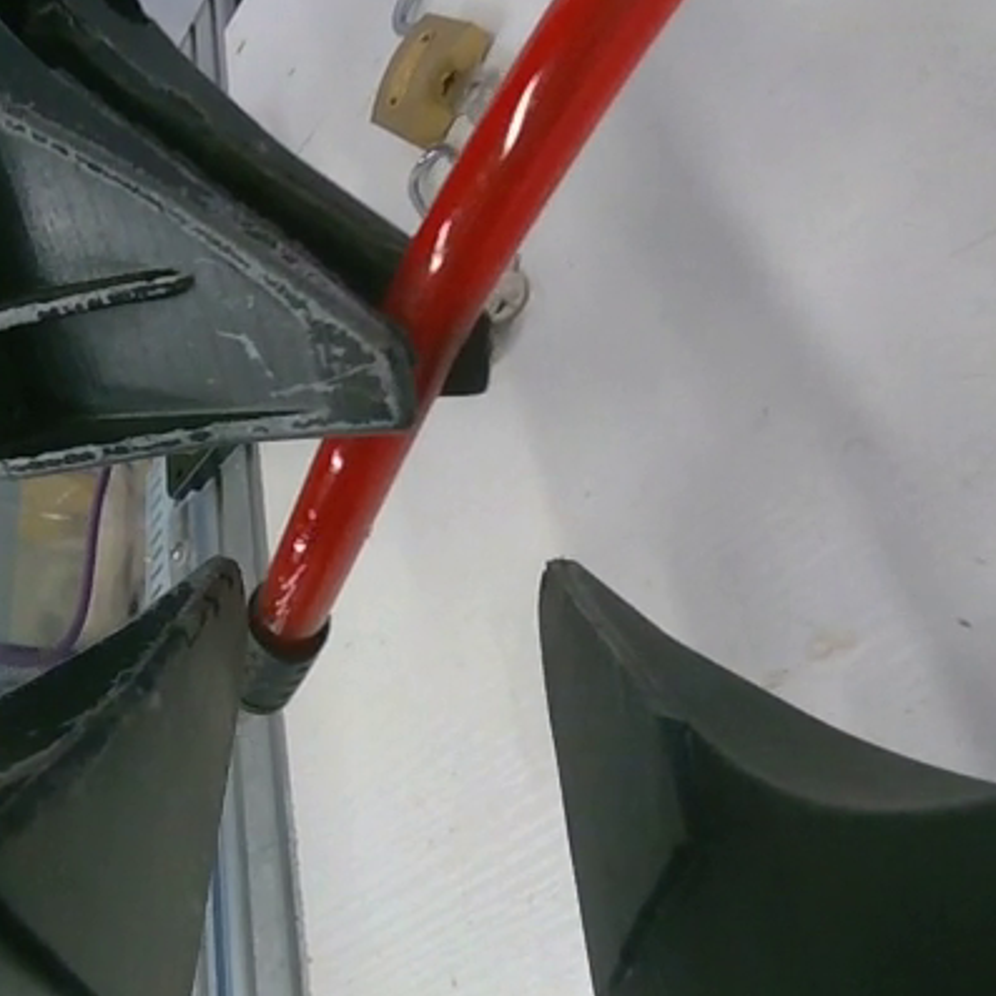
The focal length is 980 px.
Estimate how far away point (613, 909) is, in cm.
9.7
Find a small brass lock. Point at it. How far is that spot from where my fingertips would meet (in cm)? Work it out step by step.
Where the fingertips would meet: at (393, 577), depth ~ 14.9 cm
Small brass lock: at (440, 53), depth ~ 36.0 cm
Ahead = object depth - fingertip depth = 36.0 - 14.9 = 21.1 cm
Right of the fingertips ~ 1.5 cm
Down from the fingertips ~ -16.8 cm
Total distance = sqrt(ahead**2 + right**2 + down**2) = sqrt(21.1**2 + 1.5**2 + (-16.8)**2) = 27.0 cm
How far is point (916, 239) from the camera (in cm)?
20.2
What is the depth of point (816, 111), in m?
0.23
